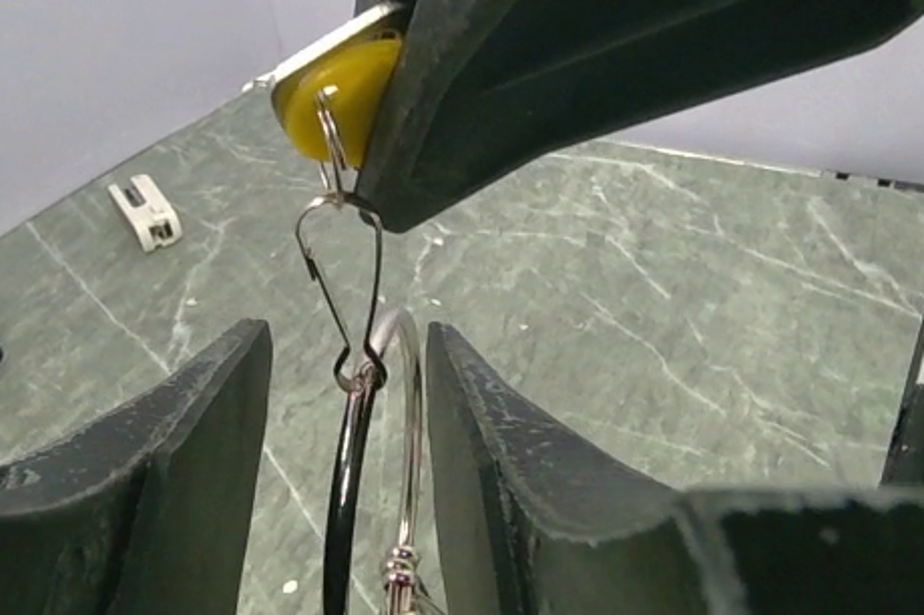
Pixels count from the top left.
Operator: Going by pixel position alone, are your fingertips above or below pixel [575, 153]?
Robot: below
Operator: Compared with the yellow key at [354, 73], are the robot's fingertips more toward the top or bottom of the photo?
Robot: bottom
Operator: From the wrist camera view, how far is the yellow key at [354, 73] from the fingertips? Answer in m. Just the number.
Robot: 0.063
